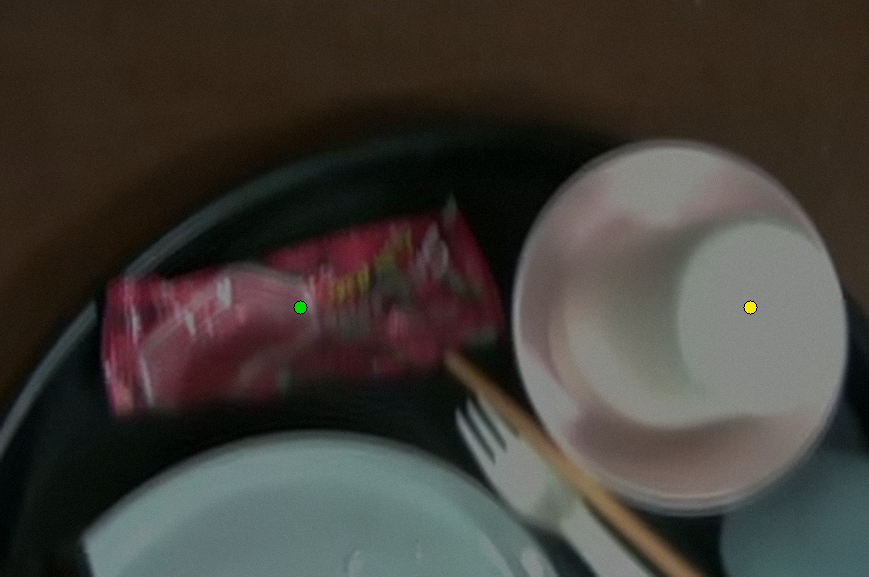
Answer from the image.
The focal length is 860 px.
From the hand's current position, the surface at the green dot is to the left.
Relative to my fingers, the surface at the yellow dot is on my right.
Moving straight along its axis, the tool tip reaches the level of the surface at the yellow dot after 0.15 m.
